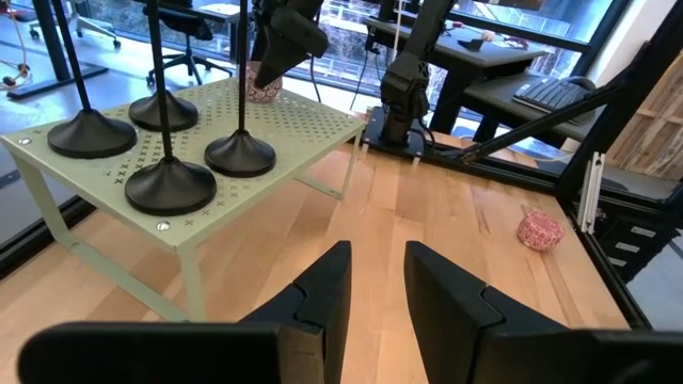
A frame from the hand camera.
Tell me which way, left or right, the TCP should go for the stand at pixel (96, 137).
Left.

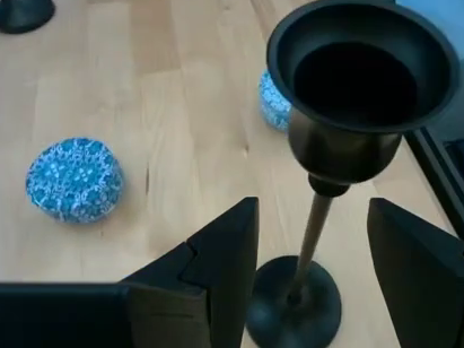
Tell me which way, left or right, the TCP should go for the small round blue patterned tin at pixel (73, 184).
Left.

